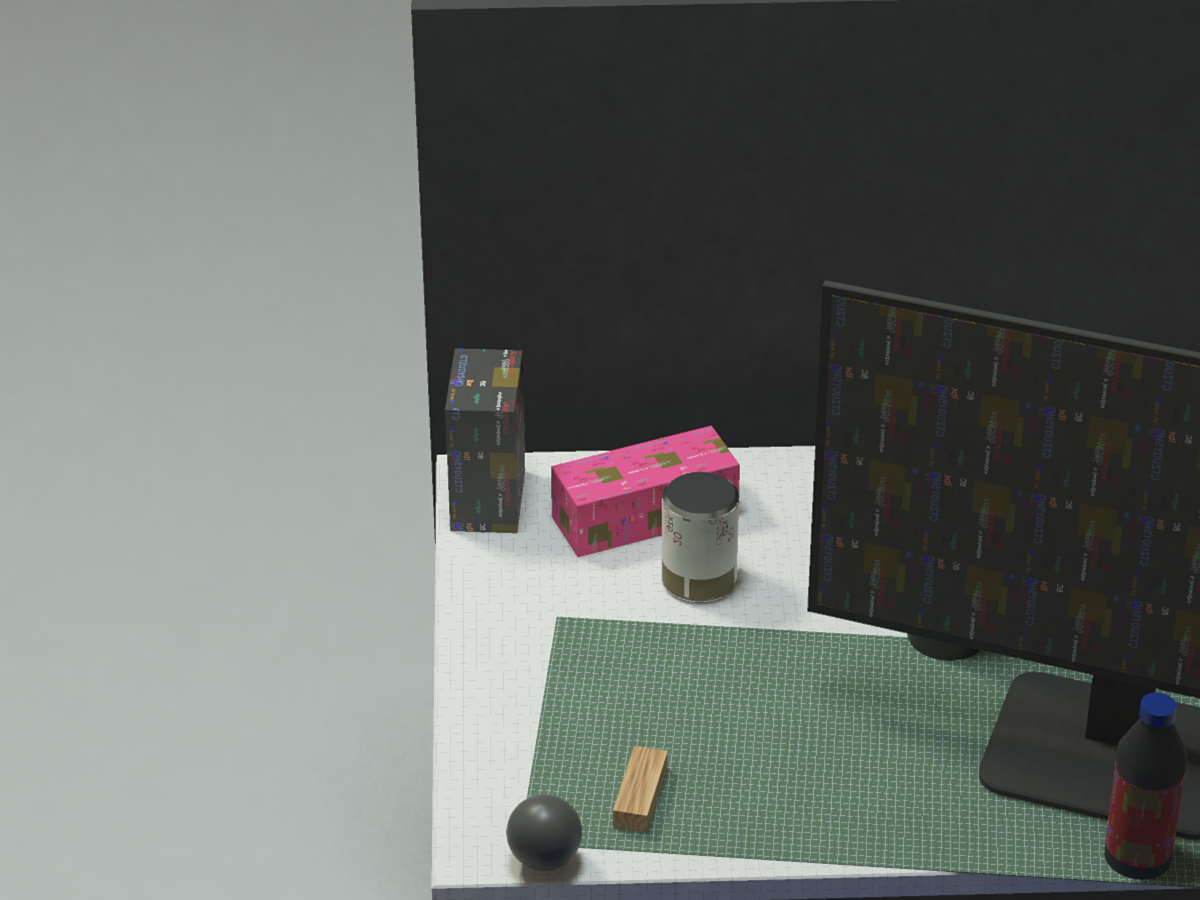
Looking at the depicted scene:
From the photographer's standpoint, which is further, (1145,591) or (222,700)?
(222,700)

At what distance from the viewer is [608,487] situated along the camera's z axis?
10.158 ft

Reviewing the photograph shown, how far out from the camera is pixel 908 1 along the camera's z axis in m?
3.076

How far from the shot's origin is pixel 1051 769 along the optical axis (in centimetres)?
285.0

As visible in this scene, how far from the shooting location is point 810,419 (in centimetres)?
337.9

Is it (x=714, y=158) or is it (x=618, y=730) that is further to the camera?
(x=714, y=158)

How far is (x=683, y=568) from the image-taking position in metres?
3.031

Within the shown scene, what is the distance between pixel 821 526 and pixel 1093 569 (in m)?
0.248

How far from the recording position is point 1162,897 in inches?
150.96

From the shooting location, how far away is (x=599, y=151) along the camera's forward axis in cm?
316.7

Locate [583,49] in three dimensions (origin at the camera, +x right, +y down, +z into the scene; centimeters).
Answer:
(-1.6, -39.4, 309.6)

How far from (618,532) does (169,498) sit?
5.479 ft

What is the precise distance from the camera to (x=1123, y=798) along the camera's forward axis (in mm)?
2709

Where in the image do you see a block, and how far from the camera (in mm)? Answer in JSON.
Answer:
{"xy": [640, 789], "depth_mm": 2815}

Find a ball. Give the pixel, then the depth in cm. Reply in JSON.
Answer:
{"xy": [544, 832], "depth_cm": 272.1}

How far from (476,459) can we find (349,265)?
2.097 m

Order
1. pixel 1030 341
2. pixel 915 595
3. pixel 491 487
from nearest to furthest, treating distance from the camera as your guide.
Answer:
pixel 1030 341, pixel 915 595, pixel 491 487

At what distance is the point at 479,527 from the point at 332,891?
1.010 metres

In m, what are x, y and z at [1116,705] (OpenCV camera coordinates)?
(0.467, 0.231, 2.848)
